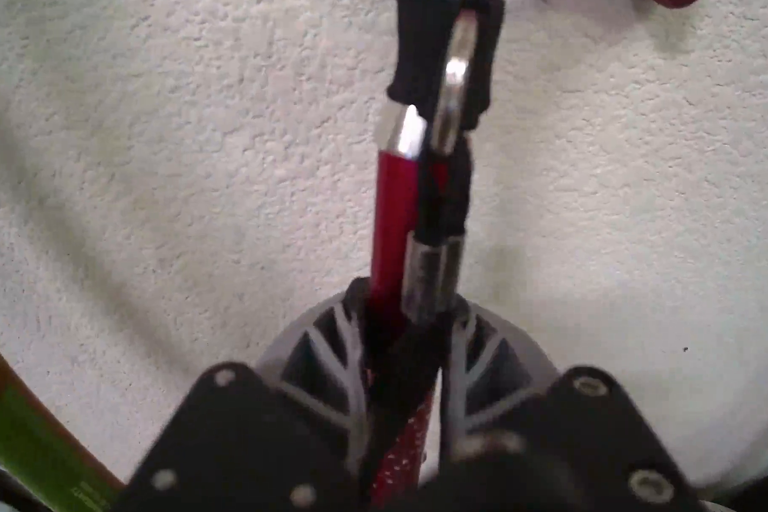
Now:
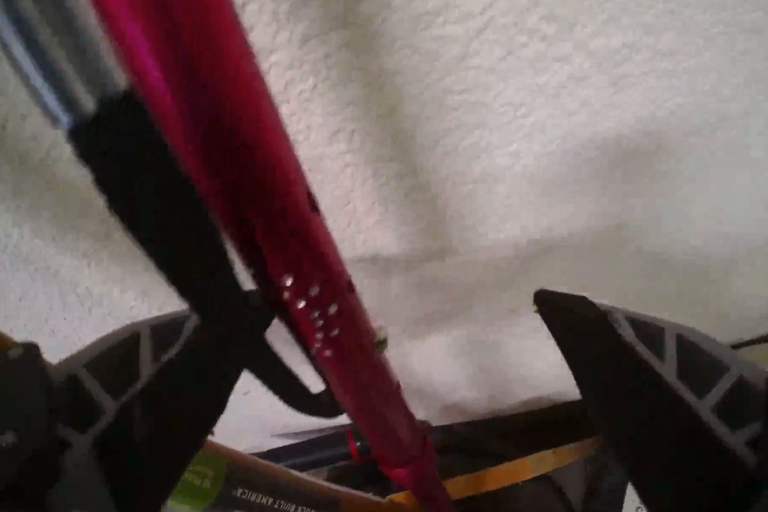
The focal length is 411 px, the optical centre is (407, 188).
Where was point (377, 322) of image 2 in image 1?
hidden
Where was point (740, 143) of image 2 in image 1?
[611, 309]
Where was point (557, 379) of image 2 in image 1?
hidden
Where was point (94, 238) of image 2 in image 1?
[73, 277]
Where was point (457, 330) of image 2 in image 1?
hidden
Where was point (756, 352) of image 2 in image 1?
hidden
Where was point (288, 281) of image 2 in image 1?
moved
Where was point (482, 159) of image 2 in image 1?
hidden
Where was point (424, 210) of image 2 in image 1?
hidden
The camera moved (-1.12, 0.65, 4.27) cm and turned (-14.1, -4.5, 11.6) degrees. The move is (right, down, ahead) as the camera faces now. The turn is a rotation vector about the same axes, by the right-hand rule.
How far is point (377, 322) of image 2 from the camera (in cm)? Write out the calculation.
Same point in image 1: hidden, so can't triangulate
Depth ≈ 21.8 cm
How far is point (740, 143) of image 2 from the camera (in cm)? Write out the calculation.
Same point in image 1: (611, 309)
Lens distortion: too large to triangulate
Depth ≈ 14.5 cm
